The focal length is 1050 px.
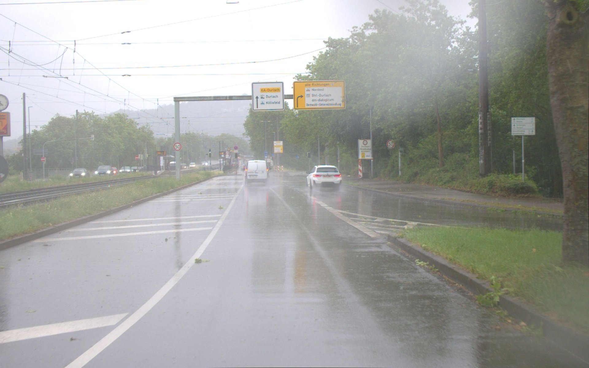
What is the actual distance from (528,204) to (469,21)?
93.7 feet

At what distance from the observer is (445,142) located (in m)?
67.3

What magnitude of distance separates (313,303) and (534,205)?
1535 inches

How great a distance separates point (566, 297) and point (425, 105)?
59.7 m

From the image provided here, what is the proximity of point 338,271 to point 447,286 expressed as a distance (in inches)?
2415

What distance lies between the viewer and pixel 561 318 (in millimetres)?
9497

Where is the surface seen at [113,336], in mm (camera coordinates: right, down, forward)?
(-1567, 1365, 9228)

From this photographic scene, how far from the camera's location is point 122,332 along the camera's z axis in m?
9.46

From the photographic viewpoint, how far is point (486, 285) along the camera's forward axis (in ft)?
40.7

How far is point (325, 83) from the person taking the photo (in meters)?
73.9

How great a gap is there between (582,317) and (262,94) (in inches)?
2575

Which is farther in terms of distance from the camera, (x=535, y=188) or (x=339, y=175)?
(x=339, y=175)

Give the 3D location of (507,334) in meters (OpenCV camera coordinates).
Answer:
(1.94, 1.39, 9.49)

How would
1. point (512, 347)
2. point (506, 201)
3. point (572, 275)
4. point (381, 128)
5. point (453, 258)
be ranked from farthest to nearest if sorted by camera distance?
point (381, 128) > point (506, 201) > point (453, 258) > point (572, 275) > point (512, 347)

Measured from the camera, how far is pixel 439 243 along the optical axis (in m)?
17.0

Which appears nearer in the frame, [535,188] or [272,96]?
[535,188]

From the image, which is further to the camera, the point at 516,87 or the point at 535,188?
the point at 516,87

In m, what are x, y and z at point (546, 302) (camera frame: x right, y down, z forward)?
(2.44, 1.16, 10.08)

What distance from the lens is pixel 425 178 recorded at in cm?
6591

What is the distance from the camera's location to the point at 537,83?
187ft

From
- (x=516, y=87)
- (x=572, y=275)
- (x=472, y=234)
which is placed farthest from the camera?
(x=516, y=87)

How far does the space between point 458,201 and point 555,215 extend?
7.71 m

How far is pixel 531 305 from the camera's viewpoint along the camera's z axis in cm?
1039
